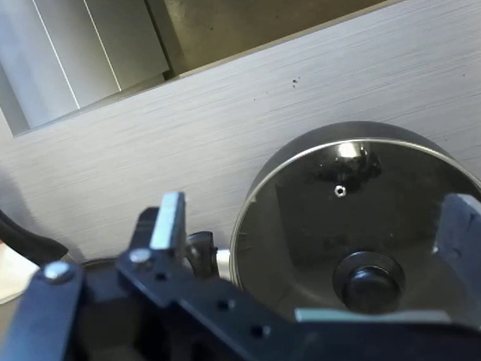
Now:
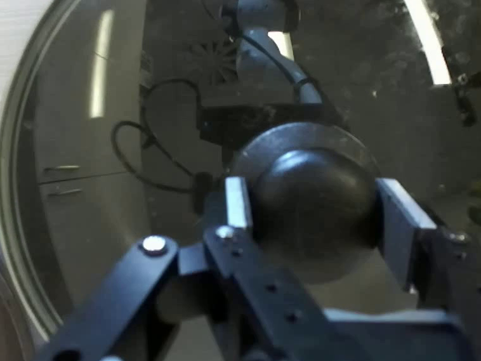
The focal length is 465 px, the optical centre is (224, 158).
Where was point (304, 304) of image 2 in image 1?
on the gripper
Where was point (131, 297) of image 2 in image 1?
on the gripper
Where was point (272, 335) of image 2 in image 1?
on the gripper
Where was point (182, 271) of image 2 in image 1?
on the gripper
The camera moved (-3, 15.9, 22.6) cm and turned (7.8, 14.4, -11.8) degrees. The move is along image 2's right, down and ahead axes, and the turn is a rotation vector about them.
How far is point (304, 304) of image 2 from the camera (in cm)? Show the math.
In image 1: it moves with the camera, so can't triangulate
Estimated depth ~ 9.1 cm
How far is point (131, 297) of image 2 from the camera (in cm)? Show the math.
In image 1: it moves with the camera, so can't triangulate
Estimated depth ~ 9.9 cm
